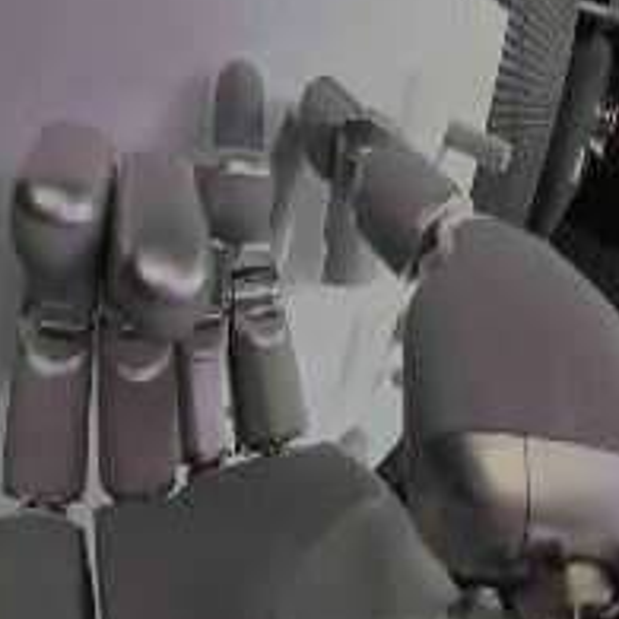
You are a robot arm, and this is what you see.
- Any idea how far the spot at column 344, row 30 is from the spot at column 579, row 128? In centimetres, please. Format: JSON
- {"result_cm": 142.8}
- Compute the depth of the spot at column 484, row 185 in camera coordinates. In centimetres, please. Format: JSON
- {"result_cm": 39.5}
- How much further from the camera does the spot at column 296, row 211 appear to be than the spot at column 204, row 125? In centimetres, please. Format: JSON
- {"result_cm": 5.2}
- Please tell me the depth of the spot at column 65, row 80 as seen from the camera. In centimetres, please. Format: JSON
- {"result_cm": 9.2}
